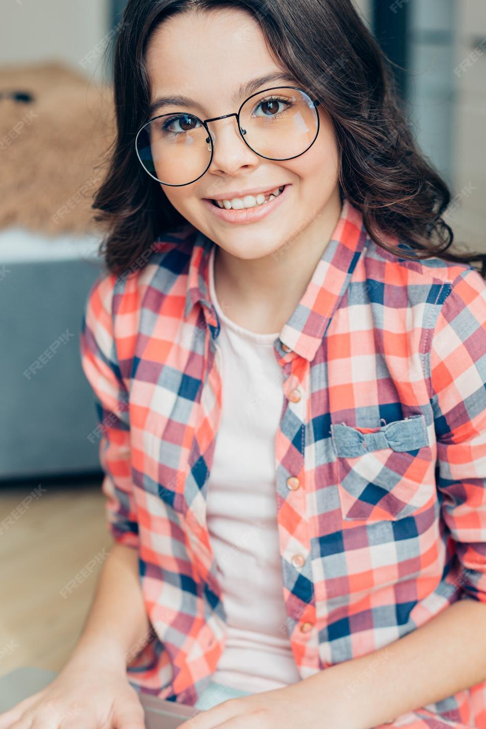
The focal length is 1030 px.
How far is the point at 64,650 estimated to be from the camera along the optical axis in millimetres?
1432

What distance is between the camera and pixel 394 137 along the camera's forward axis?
896 millimetres

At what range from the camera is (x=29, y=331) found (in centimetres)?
180

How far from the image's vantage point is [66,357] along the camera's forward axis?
181 cm

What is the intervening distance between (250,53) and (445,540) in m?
0.46

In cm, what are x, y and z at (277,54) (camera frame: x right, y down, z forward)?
(3, -24, 80)

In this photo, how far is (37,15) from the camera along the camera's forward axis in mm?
4547

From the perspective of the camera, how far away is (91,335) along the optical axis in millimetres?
1002

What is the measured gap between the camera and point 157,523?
3.20 feet

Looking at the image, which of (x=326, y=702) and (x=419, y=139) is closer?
(x=326, y=702)

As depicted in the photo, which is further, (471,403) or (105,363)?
(105,363)

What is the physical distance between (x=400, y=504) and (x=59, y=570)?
0.93 metres

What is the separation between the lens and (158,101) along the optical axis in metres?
0.83

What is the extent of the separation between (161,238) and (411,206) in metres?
0.26

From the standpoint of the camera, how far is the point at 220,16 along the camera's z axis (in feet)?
2.64

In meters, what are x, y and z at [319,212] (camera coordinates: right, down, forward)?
(0.07, -0.13, 0.89)

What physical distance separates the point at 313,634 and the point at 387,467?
0.54ft

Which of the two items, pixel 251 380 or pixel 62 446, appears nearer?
pixel 251 380

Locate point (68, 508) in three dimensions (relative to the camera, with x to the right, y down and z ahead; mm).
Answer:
(-316, 262, 1863)

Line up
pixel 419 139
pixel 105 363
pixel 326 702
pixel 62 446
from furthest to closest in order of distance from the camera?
1. pixel 419 139
2. pixel 62 446
3. pixel 105 363
4. pixel 326 702

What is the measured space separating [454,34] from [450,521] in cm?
290

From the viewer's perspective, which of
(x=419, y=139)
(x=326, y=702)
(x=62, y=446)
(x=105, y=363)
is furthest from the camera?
(x=419, y=139)

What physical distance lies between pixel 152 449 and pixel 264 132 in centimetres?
31
